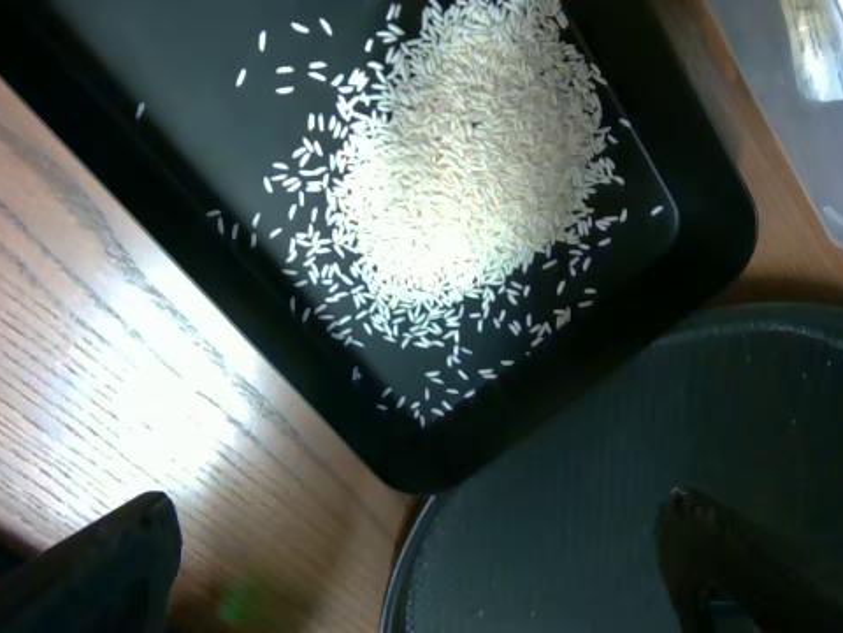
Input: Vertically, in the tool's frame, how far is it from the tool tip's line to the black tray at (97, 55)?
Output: Up: 6.7 centimetres
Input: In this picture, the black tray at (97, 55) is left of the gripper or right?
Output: Left
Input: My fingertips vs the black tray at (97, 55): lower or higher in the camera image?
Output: Lower
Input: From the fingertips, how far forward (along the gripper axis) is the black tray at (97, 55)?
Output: Approx. 16.3 centimetres
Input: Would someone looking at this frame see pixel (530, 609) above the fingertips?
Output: No
